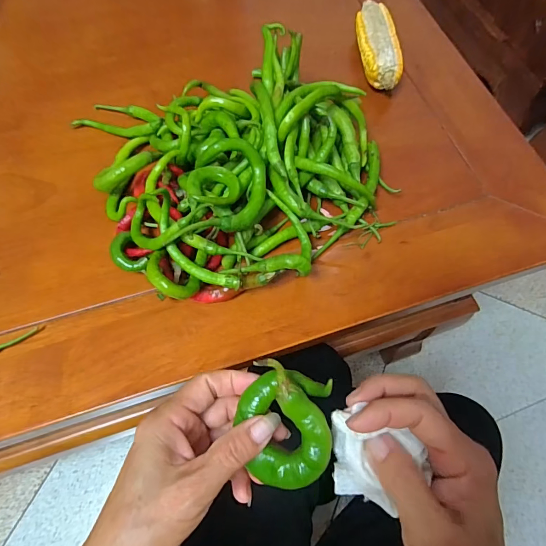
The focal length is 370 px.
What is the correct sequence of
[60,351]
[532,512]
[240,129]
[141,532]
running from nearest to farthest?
1. [141,532]
2. [60,351]
3. [240,129]
4. [532,512]

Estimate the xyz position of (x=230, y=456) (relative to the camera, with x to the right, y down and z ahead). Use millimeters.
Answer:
(-23, 101, 198)

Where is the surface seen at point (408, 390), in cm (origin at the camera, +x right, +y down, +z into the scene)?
(8.1, 7.0, 21.1)

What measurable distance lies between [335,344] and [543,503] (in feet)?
2.136

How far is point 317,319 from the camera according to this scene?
12.59 inches

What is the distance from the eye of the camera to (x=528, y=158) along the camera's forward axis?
1.302ft

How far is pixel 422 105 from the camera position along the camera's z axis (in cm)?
43.8

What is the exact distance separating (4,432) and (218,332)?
17.5cm

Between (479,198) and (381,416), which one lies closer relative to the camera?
(381,416)

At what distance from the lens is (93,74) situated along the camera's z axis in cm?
45.6

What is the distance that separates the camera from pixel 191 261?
315 mm

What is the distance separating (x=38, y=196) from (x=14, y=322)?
0.419ft

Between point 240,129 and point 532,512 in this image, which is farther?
point 532,512

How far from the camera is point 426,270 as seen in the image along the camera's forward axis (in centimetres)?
33.9

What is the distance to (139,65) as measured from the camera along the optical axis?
465 millimetres

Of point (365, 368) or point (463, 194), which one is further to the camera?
point (365, 368)

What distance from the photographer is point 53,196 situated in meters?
0.373

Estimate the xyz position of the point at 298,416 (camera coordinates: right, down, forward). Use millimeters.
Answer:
(15, 82, 204)

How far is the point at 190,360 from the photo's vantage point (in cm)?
30.4

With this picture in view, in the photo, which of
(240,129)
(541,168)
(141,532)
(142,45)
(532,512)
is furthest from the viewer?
(532,512)

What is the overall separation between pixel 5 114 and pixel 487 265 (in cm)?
53.3

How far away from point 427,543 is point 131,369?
23.6cm

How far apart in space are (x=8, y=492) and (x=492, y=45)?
159.6cm
